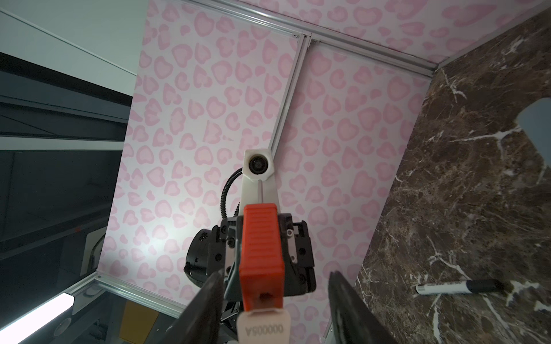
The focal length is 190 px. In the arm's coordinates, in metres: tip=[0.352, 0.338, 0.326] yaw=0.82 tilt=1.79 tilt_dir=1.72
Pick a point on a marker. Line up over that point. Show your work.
Marker: at (481, 285)
Spot straight below the gripper: (273, 283)
Offset right in the picture ~ 0.047 m
Offset up in the picture ~ 0.193 m
Picture right, in the arm's axes = (cos(yaw), sin(yaw)) = (cos(0.82), sin(0.82)) = (0.682, 0.731)
Picture up, in the arm's axes = (-sin(yaw), cos(yaw)) = (-0.731, 0.682)
Move = offset right * picture right + offset up * picture up = 0.047 * (0.682, 0.731) + 0.193 * (-0.731, 0.682) = (-0.109, 0.166) m
Target = tip + move = (0.352, 0.338) + (-0.109, 0.166) = (0.243, 0.504) m
Distance to move = sqrt((-0.109)**2 + 0.166**2) = 0.199 m
Lined up before moving (within 0.02 m)? 0.199 >= 0.02, so no
